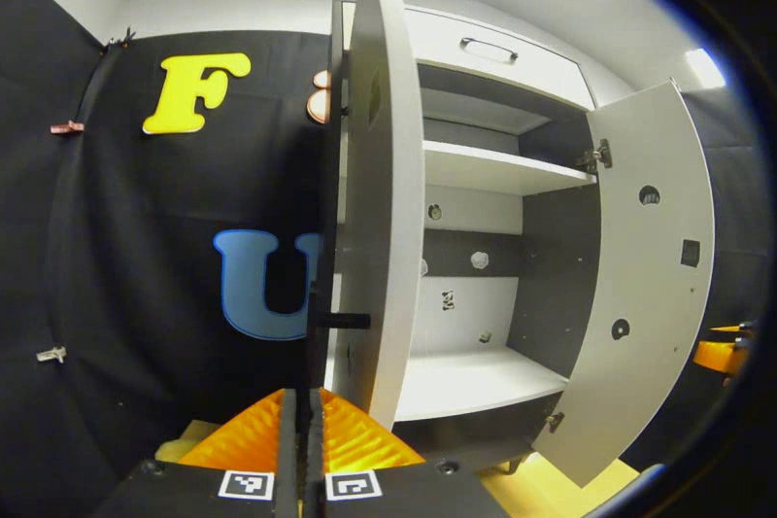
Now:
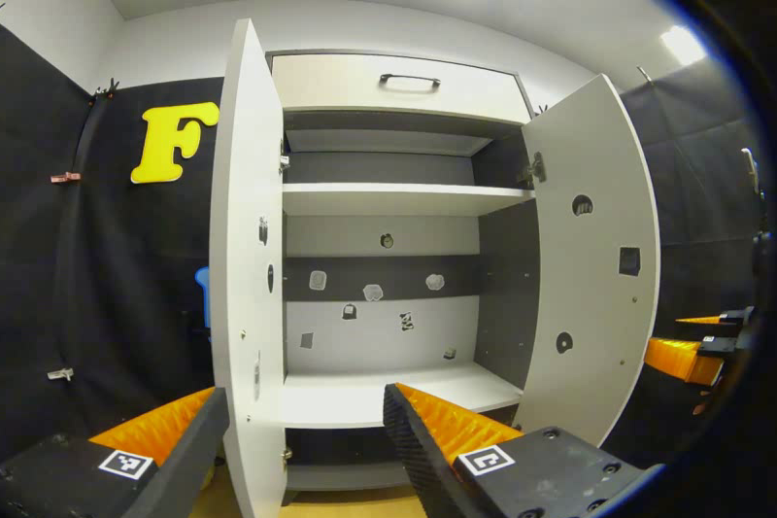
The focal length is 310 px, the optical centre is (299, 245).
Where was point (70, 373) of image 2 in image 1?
[62, 353]
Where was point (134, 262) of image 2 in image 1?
[142, 225]
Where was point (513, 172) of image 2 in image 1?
[571, 155]
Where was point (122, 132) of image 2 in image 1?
[136, 81]
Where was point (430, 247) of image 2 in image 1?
[476, 223]
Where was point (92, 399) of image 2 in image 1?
[87, 383]
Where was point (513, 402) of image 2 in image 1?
[556, 390]
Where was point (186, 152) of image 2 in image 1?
[211, 102]
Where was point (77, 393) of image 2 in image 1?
[70, 376]
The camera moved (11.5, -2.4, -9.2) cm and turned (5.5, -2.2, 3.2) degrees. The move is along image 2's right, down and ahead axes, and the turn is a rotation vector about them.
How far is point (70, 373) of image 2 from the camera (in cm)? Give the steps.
Match in image 1: (62, 353)
Lens distortion: too large to triangulate
Estimated depth ~ 72.4 cm
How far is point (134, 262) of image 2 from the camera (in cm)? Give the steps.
Match in image 1: (142, 225)
Lens distortion: too large to triangulate
Estimated depth ~ 80.1 cm
